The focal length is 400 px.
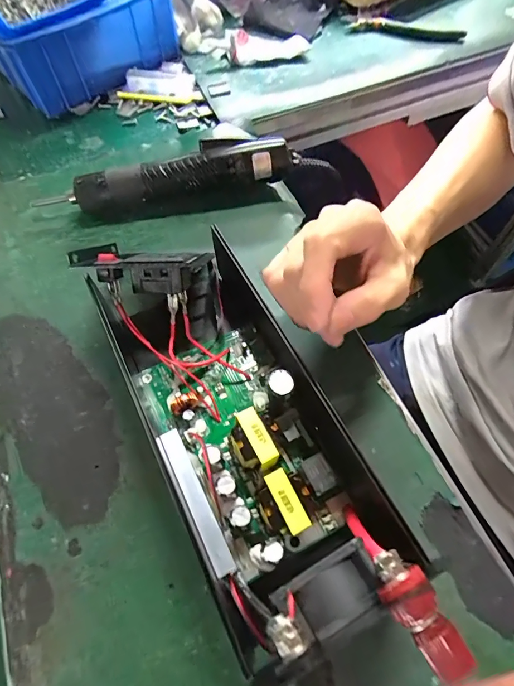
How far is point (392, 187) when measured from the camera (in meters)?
0.992

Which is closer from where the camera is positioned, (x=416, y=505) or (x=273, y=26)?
(x=416, y=505)

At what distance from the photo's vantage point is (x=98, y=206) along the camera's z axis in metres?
0.361

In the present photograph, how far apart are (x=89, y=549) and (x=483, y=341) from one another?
1.276 feet

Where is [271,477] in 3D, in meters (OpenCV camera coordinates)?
(0.008, 0.076, 0.227)

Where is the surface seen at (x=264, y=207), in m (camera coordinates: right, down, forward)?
(0.007, -0.129, 0.379)

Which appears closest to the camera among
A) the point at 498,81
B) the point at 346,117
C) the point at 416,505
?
the point at 416,505

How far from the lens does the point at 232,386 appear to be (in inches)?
11.22

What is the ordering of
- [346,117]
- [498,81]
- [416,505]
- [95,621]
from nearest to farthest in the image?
[95,621]
[416,505]
[498,81]
[346,117]

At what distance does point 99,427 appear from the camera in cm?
28.1

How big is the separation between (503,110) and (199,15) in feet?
1.169

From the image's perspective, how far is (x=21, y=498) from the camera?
0.851ft

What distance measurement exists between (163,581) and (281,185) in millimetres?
335

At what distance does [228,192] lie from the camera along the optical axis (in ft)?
1.210

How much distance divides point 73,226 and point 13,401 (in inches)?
6.71

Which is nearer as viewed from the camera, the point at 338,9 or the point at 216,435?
the point at 216,435

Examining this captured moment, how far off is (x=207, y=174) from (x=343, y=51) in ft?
0.892

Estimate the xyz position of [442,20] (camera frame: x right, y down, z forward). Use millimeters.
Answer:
(265, -461, 571)

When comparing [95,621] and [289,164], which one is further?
[289,164]

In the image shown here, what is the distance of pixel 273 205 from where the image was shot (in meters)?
0.381

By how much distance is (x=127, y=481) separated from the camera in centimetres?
26.3

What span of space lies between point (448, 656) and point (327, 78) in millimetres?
529

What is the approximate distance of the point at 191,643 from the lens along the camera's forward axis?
0.224 metres
